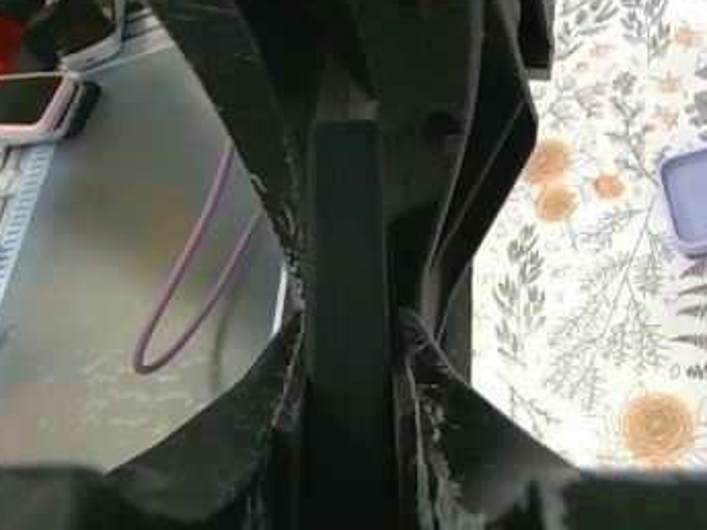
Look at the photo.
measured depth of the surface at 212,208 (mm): 721
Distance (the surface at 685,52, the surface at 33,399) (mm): 613
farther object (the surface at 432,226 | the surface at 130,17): surface at 130,17
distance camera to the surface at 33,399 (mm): 720
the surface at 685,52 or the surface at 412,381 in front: surface at 412,381
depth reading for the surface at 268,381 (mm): 106
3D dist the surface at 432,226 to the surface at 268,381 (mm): 78
